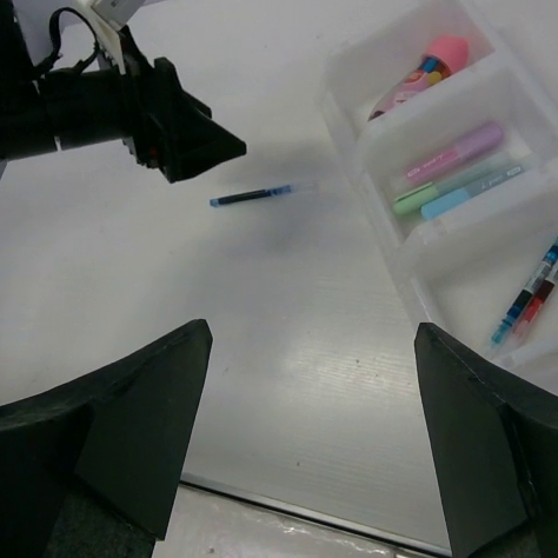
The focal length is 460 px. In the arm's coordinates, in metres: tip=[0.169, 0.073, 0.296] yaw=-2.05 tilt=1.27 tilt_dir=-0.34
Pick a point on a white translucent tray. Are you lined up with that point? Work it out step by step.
White translucent tray: pixel (460, 266)
Going straight down, the gripper lands at: (455, 407)
Offset right in the image ≈ 0.018 m
Offset up in the image ≈ 0.122 m
Image right, in the arm's axes = (cos(yaw), sin(yaw)) = (cos(-2.05), sin(-2.05)) = (-0.461, -0.887)
Image up, in the arm's axes = (-sin(yaw), cos(yaw)) = (0.887, -0.461)
Move = offset right × image right + offset up × image up = 0.018 × (-0.461, -0.887) + 0.122 × (0.887, -0.461) = (0.100, -0.072) m
Target = tip + move = (0.169, 0.073) + (0.100, -0.072) = (0.269, 0.001) m
Length of the move = √(0.100² + (-0.072)²) = 0.123 m
Lined up (within 0.02 m)? 0.123 ≥ 0.02, so no
